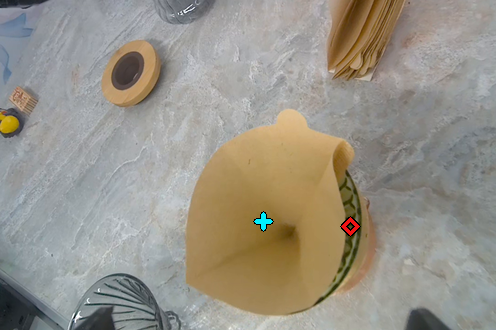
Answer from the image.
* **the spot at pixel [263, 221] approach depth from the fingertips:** 0.108 metres
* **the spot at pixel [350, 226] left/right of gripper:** right
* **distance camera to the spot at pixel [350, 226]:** 0.151 metres
